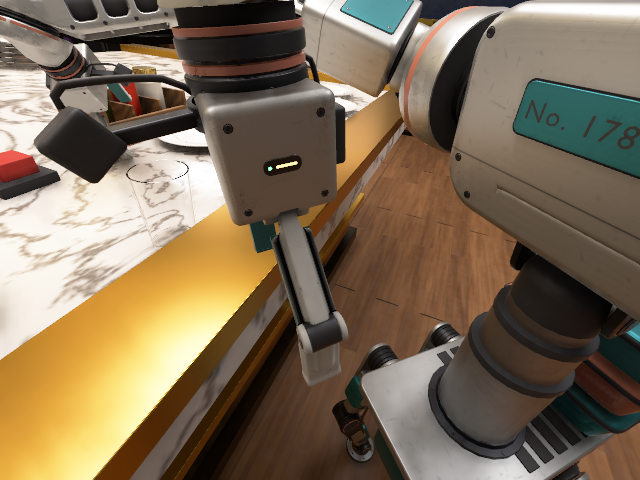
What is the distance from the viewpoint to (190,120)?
15.1cm

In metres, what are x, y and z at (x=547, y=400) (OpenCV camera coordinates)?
(0.362, 0.255, 0.480)

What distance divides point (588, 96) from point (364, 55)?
1.003 feet

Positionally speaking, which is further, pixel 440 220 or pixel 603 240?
pixel 440 220

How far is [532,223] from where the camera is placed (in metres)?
0.367

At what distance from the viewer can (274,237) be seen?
0.173 metres

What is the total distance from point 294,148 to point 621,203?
1.060 ft

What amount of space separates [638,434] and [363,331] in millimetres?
1111

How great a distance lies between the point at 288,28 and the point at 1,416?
0.311 meters

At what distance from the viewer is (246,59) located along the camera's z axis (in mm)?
130

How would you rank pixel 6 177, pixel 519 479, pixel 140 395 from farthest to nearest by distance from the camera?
pixel 519 479, pixel 6 177, pixel 140 395

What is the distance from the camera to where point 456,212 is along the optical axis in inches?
98.50

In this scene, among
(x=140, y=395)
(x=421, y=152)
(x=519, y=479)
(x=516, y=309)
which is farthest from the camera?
(x=421, y=152)

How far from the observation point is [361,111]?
101.1cm

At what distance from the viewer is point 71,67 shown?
1.612 feet

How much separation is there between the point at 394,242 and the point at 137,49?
7.187 ft

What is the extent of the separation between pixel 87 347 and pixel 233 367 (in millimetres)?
149

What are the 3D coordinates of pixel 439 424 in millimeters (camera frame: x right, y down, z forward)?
(244, 377, 617)

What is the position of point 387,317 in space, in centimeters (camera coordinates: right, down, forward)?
(34.7, 39.8, 155.1)

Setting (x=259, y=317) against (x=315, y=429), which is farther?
(x=315, y=429)

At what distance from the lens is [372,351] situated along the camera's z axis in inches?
32.49

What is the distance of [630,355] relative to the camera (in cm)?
51.2

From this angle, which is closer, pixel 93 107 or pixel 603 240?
pixel 603 240
